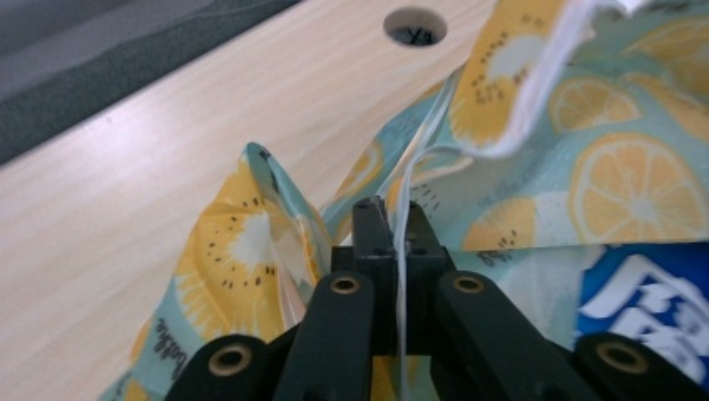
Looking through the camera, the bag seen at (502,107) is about 93 millimetres away.
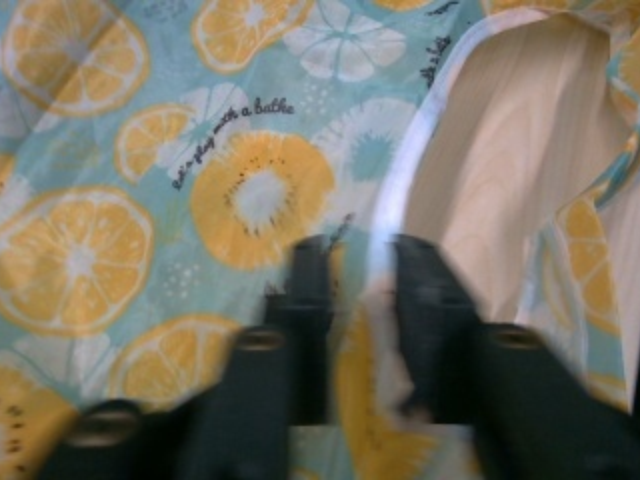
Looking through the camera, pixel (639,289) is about 154 millimetres away.
